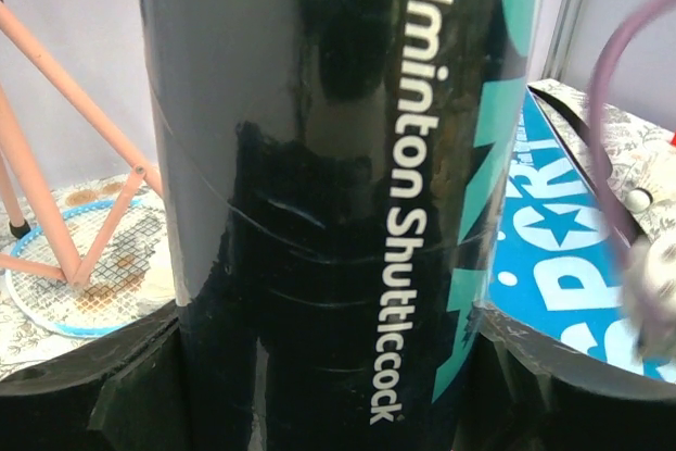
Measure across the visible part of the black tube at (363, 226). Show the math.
Actual span ≈ 5.4 cm
Edge pixels: (170, 226), (496, 226)
Span in the image = 496 − 170 = 326 px
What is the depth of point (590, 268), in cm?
47.2
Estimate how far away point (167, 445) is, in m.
0.100
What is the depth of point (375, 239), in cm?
6.5
